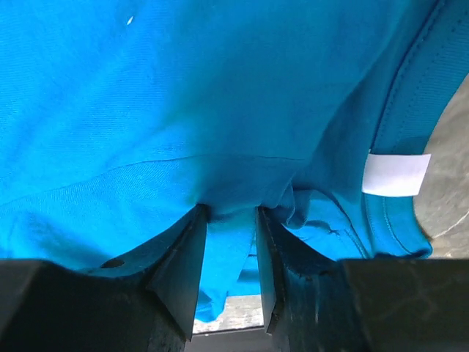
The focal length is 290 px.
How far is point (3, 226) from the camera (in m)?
0.153
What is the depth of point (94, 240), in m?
0.167
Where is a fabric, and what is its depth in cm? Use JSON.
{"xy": [145, 109], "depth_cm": 10.9}
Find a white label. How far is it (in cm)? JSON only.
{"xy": [391, 175], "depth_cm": 12.9}
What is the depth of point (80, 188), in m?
0.141
